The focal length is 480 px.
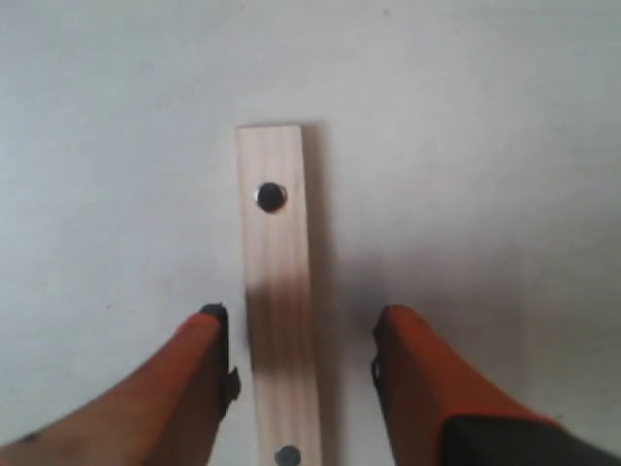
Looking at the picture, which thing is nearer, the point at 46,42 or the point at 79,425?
the point at 79,425

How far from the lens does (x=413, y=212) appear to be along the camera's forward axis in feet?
0.422

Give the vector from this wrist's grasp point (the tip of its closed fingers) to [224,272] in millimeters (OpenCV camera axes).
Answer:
(-23, -16, 11)

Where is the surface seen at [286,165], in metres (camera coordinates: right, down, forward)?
(-0.005, -0.012, 0.116)

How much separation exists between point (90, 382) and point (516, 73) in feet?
0.468

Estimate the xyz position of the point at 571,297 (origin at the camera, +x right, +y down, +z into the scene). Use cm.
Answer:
(7.3, 2.3, 13.4)

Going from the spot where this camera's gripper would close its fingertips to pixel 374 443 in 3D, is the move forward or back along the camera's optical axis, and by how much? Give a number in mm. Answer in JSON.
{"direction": "forward", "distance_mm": 23}

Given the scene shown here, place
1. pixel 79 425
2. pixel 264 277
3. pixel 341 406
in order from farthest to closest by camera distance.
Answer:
pixel 341 406, pixel 264 277, pixel 79 425

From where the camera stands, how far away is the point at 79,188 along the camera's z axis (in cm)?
12.6

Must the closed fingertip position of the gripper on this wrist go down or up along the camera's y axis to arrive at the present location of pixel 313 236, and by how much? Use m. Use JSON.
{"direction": "up", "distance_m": 0.026}

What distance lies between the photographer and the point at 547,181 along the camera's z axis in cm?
12.7

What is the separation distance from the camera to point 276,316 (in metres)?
0.118

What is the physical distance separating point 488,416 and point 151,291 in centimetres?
9.3

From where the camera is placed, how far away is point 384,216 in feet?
0.422

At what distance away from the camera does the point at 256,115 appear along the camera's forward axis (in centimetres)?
12.2

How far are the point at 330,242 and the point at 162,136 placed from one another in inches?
2.04

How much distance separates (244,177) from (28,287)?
68mm

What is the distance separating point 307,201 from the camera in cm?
12.7

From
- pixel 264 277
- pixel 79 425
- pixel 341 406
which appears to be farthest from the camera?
pixel 341 406

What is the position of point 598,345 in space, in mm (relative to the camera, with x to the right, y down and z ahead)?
(82, 38, 137)

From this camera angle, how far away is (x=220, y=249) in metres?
0.130

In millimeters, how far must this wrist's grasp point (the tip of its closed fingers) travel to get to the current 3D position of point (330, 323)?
16

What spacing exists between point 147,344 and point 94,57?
7.7 cm

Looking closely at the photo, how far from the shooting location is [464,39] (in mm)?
120

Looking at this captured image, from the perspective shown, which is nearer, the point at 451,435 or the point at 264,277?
the point at 451,435

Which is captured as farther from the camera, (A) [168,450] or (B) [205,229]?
(B) [205,229]

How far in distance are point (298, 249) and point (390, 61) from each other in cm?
5.2
